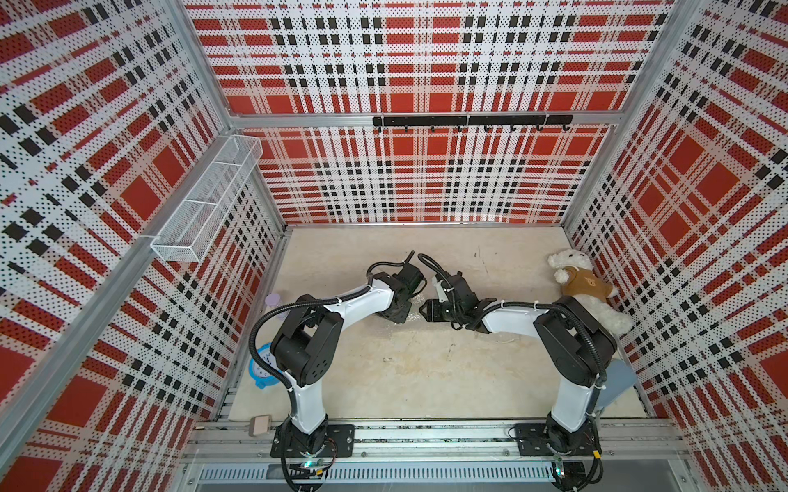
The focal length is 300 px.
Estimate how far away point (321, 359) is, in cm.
49.4
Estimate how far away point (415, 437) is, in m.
0.761
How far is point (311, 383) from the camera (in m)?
0.512
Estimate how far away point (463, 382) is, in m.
0.853
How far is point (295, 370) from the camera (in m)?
0.491
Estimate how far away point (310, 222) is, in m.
1.277
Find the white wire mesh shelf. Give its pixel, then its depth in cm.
(218, 185), 81.5 cm
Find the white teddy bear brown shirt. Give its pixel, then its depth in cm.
(573, 269), 98.0 cm
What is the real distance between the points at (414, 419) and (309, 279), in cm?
58.1
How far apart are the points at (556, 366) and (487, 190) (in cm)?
78.7
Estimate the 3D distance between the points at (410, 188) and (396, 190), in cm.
5.3
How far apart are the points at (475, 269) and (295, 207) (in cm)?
75.0
